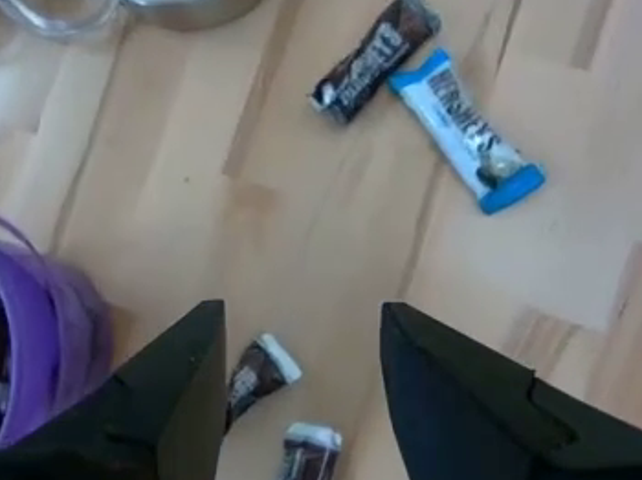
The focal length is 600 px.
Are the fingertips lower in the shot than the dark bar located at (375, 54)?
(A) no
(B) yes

B

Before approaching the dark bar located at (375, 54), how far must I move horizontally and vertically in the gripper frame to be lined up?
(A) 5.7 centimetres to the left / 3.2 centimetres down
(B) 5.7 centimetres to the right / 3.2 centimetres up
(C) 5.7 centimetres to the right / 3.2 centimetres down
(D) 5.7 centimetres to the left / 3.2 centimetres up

B

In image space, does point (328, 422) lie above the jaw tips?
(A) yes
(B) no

B

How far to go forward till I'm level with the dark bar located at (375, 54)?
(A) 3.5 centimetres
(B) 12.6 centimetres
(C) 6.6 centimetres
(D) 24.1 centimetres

D

